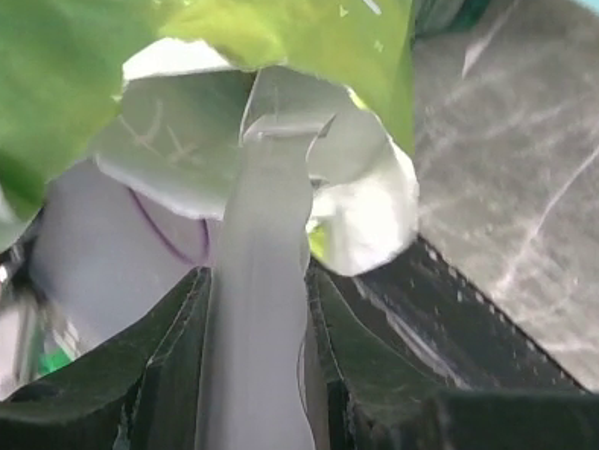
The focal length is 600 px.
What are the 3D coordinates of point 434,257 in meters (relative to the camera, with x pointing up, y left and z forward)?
(-0.021, -0.087, 0.393)

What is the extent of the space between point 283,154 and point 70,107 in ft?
0.213

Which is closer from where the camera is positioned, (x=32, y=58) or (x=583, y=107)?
(x=32, y=58)

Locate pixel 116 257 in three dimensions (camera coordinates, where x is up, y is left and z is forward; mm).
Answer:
(-35, 198, 641)

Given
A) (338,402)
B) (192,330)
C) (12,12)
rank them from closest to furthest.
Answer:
(338,402), (192,330), (12,12)

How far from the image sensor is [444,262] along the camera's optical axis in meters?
0.389

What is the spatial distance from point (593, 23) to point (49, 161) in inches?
9.89

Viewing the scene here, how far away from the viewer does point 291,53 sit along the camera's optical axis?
140 millimetres

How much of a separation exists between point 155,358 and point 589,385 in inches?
13.58

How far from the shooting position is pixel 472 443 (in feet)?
0.106

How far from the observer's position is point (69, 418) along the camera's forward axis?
50mm

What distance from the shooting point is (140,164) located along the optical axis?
23.6cm

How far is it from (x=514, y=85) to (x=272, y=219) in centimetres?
21.5

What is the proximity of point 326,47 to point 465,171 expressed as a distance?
0.228 m

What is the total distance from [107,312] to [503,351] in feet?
1.581

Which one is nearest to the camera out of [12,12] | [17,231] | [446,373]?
[17,231]

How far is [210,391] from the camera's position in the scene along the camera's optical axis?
0.127 metres

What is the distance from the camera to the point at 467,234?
1.217 feet

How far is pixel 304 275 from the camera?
13.9cm

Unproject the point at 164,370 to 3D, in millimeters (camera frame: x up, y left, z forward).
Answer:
(-20, 19, 84)

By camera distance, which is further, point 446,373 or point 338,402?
point 446,373

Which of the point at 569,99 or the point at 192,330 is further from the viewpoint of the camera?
the point at 569,99

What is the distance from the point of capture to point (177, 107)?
0.230 metres
